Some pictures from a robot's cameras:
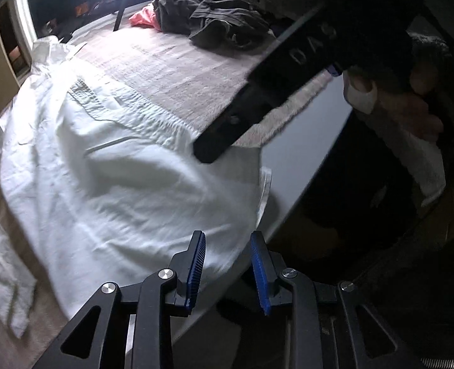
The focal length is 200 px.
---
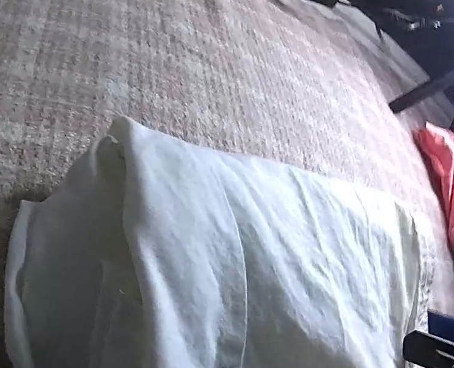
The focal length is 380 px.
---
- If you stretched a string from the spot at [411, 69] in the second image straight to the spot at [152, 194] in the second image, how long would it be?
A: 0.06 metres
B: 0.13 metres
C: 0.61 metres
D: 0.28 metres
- C
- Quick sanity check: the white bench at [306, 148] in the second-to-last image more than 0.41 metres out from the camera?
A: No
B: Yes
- A
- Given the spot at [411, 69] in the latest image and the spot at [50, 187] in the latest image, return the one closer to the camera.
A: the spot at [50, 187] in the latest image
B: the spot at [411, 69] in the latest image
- A
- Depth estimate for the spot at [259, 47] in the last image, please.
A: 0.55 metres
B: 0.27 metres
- B
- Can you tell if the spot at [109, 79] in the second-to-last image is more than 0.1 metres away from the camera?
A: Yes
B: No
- A
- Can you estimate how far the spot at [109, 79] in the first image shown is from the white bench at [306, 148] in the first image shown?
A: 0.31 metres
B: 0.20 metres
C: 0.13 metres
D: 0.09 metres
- A
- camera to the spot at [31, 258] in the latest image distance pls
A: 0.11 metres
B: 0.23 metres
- A
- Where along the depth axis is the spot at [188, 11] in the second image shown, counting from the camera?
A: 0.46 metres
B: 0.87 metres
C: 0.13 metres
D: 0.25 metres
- D
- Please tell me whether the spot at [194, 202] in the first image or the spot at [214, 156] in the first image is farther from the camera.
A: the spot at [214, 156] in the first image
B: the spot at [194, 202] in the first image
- B
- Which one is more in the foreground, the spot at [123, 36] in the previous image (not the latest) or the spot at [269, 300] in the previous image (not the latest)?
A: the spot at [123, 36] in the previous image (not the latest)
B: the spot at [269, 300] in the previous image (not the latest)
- B
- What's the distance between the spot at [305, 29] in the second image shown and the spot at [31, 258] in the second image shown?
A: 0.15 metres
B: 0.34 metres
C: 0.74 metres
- B
